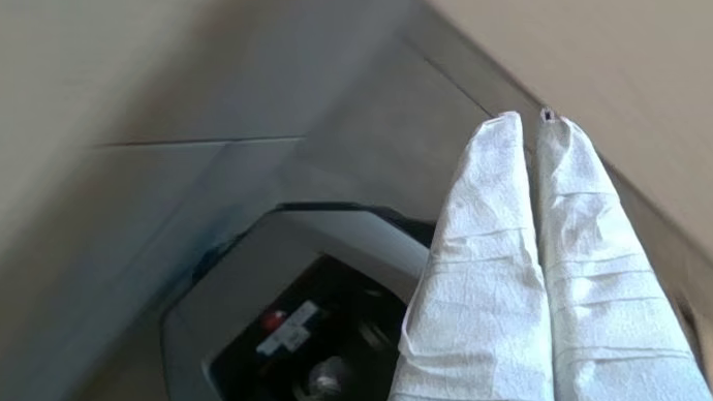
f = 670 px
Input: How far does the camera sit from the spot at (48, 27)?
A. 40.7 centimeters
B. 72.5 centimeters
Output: A. 40.7 centimeters
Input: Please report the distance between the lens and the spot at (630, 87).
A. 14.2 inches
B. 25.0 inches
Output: A. 14.2 inches
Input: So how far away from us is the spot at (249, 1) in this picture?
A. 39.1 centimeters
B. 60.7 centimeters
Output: A. 39.1 centimeters
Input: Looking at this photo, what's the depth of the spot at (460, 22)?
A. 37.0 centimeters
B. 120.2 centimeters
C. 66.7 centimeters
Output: A. 37.0 centimeters
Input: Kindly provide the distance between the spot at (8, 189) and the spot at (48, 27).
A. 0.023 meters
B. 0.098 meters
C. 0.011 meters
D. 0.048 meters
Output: B. 0.098 meters
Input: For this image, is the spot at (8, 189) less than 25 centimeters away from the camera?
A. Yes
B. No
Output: B. No
